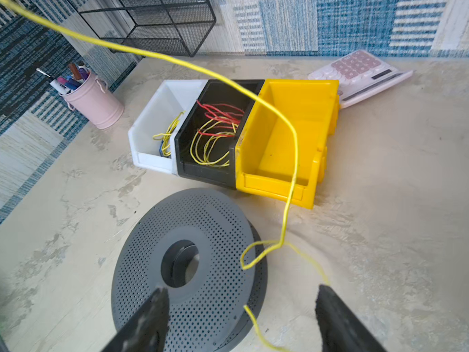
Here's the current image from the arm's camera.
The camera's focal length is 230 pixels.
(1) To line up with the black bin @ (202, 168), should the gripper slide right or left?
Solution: left
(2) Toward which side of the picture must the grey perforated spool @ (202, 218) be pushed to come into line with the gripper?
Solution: right
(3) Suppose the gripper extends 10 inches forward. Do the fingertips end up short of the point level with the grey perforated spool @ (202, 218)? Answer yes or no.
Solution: no
